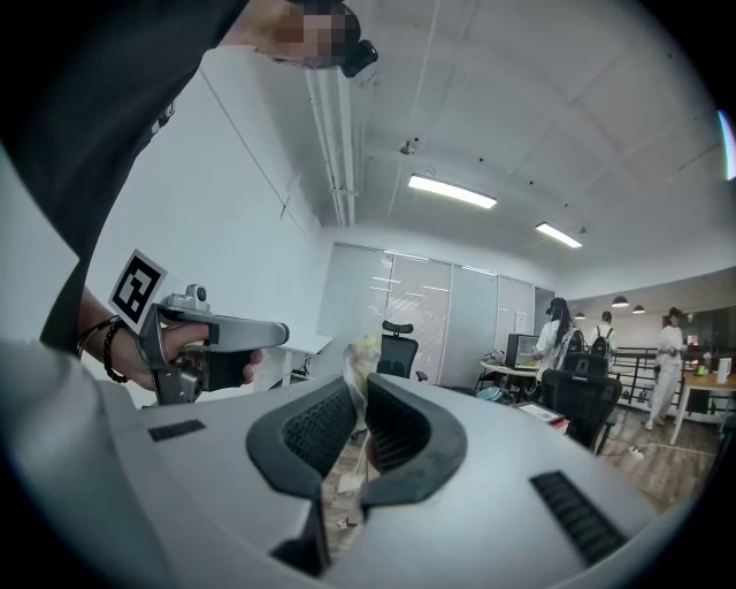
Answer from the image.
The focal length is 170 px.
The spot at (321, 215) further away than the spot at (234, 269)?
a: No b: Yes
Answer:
b
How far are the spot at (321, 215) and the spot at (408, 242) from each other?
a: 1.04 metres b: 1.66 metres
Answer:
b
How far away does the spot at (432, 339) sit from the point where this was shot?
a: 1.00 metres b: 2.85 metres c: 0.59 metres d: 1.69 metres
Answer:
b
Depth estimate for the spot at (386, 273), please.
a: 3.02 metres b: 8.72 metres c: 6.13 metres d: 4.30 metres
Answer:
a
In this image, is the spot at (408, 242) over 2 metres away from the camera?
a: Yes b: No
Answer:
a
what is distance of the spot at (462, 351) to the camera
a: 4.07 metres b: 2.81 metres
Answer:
b
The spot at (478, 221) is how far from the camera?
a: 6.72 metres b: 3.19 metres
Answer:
b
